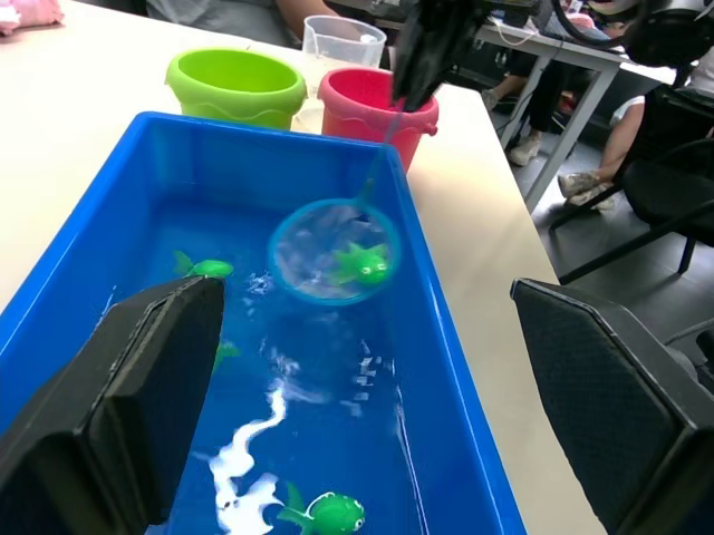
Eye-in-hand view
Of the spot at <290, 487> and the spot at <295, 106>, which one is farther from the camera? The spot at <295, 106>
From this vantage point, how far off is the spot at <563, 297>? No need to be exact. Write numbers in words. Eight centimetres
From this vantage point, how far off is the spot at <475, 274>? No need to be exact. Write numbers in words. Thirty-eight centimetres
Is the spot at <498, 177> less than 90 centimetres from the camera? Yes
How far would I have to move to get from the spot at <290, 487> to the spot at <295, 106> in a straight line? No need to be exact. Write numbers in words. Twenty-eight centimetres
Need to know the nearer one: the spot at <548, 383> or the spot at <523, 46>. The spot at <548, 383>
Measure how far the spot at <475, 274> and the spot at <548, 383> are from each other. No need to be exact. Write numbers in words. Thirty centimetres
